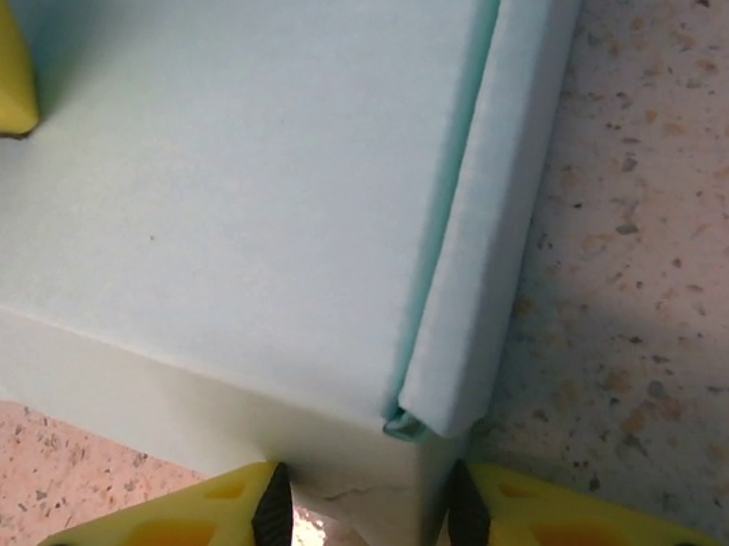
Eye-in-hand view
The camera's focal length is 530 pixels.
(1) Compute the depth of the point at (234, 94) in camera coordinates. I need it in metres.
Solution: Approximately 0.081 metres
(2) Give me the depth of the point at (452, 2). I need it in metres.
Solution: Approximately 0.070 metres
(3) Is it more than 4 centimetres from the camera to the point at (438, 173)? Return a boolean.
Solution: True
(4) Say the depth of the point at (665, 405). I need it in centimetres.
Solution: Approximately 8.5 centimetres
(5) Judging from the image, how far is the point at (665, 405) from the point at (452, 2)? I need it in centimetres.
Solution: Approximately 7.0 centimetres
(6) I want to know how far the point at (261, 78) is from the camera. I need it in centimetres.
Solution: Approximately 8.0 centimetres
